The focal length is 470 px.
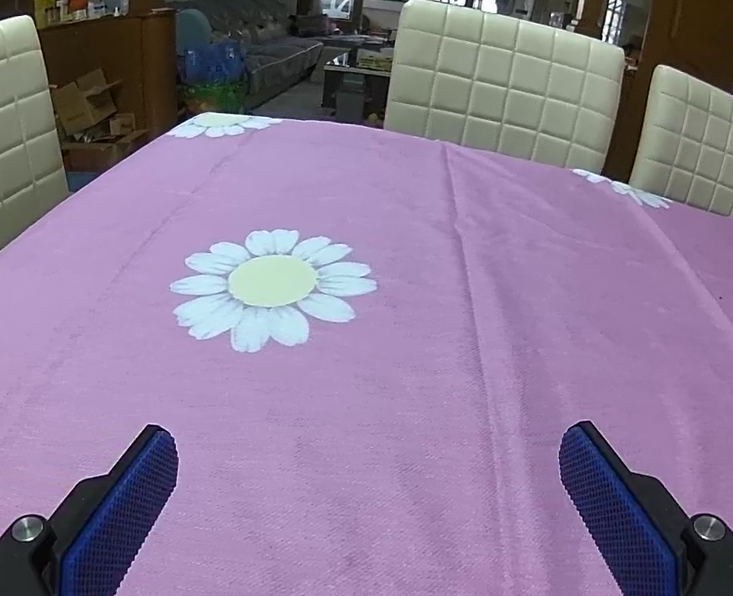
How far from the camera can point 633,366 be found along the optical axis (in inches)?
11.26

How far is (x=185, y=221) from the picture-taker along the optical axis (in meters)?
0.376

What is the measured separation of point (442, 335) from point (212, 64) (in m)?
2.611

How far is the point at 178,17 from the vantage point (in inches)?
86.00

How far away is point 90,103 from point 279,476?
2.365 m

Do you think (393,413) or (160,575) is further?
(393,413)

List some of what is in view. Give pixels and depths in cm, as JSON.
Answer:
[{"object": "desk", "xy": [445, 347], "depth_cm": 28.5}]

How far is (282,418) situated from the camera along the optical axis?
0.748 feet

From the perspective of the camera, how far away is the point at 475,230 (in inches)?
16.21

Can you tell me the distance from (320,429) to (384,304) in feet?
0.365

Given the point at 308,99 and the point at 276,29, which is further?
the point at 276,29

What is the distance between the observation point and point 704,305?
36.0 cm

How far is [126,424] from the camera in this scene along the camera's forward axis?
0.687 feet

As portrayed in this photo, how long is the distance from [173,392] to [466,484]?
15.7 cm

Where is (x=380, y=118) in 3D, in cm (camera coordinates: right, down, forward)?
(9.8, -129.0, 321.8)

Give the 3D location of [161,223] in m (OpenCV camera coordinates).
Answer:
(-0.176, -0.064, 0.372)

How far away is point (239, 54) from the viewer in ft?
8.094

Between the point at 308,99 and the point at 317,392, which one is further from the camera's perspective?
the point at 308,99
